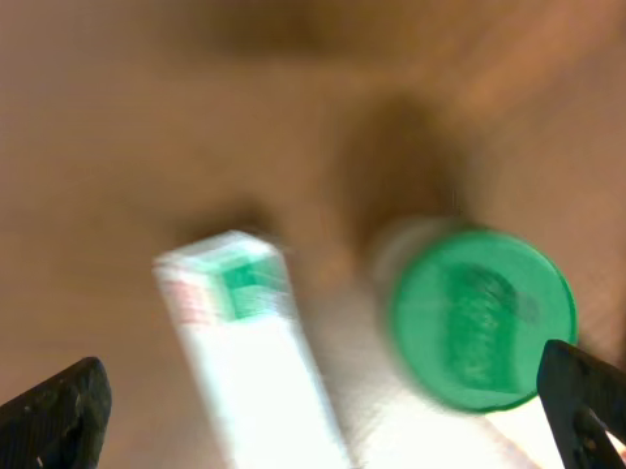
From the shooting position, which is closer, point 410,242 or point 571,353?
point 571,353

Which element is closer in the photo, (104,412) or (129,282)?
(104,412)

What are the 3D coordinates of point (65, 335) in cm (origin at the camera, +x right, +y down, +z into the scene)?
(-15.4, 6.3, 26.3)

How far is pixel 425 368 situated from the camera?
16.7 centimetres

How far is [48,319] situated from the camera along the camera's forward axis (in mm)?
263

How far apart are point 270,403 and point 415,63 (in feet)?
0.716

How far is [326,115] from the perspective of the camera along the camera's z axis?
0.245 meters

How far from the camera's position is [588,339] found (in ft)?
0.803

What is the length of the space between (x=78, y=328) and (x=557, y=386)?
265 mm

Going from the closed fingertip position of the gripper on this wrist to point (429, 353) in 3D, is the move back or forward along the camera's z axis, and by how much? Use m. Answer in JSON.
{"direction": "forward", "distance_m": 0.071}

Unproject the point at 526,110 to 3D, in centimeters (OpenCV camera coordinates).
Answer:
(12.2, -7.1, 23.9)

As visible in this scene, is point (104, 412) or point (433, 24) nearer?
point (104, 412)

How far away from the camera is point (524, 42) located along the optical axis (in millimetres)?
237

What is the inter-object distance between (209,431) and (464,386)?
6.64 inches

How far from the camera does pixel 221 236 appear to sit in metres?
0.254

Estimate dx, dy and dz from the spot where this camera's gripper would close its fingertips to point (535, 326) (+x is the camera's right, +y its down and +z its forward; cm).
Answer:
(8.6, 0.1, 6.7)

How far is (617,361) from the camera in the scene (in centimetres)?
24.5

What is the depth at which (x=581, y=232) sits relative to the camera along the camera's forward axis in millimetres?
241

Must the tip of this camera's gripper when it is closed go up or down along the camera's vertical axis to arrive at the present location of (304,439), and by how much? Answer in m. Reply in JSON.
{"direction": "down", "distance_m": 0.091}

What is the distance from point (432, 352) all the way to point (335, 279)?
0.307ft

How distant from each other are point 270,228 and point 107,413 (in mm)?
163

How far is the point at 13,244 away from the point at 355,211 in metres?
0.212

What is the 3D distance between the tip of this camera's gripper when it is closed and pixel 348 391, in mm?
173

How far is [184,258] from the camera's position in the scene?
0.256 m

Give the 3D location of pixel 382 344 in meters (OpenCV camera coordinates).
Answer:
(0.042, 0.066, 0.253)
